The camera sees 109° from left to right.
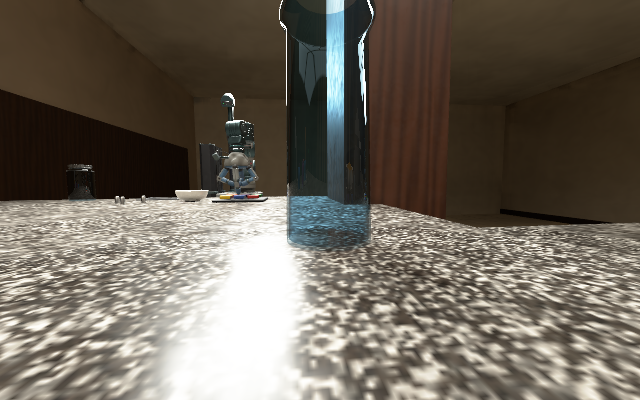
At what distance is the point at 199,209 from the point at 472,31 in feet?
14.809

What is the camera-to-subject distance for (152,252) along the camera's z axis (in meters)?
0.278

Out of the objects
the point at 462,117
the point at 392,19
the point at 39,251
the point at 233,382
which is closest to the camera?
the point at 233,382

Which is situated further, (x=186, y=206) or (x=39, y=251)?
(x=186, y=206)

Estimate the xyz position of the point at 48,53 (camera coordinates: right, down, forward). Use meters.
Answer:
(-2.829, -1.526, 2.419)

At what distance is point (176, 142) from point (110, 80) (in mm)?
1837

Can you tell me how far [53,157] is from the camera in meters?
2.394

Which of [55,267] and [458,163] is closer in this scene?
[55,267]

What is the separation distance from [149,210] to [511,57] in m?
5.827

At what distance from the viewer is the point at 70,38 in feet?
8.731

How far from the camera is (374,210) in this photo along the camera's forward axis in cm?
67.0

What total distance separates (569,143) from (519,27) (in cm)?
357.3

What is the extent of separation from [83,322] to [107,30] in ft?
15.694

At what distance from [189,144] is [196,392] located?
6.512m

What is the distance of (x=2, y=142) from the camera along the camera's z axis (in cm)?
197.8

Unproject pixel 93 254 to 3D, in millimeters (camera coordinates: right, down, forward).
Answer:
(-265, 64, 272)

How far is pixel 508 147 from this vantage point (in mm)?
6744

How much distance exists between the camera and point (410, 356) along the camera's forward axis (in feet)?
0.356

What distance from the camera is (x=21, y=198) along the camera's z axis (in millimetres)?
2108

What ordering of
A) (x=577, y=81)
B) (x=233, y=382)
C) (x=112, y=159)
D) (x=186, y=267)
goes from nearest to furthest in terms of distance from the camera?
(x=233, y=382) → (x=186, y=267) → (x=112, y=159) → (x=577, y=81)

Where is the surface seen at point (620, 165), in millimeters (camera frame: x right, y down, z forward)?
(5733, -658, 4430)

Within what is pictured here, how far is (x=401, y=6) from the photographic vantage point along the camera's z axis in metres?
0.815

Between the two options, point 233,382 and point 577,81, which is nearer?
point 233,382
